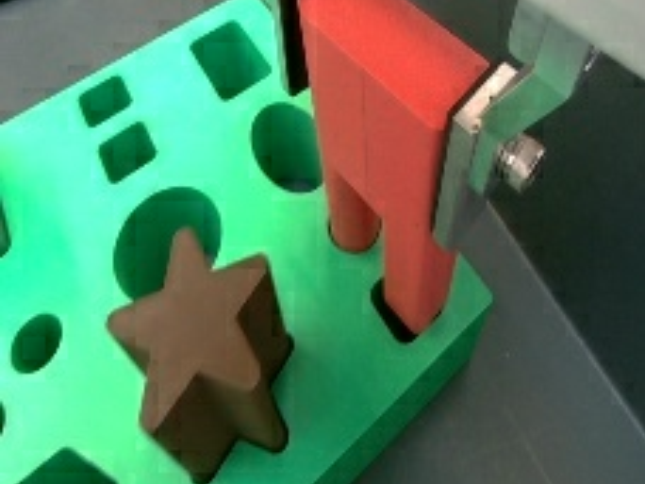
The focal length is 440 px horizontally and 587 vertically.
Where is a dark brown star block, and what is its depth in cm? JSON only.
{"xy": [210, 346], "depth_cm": 13.7}
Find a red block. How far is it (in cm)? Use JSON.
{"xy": [386, 77], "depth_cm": 11.6}
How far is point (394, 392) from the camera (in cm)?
18.2
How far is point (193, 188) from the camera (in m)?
0.230
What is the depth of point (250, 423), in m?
0.153
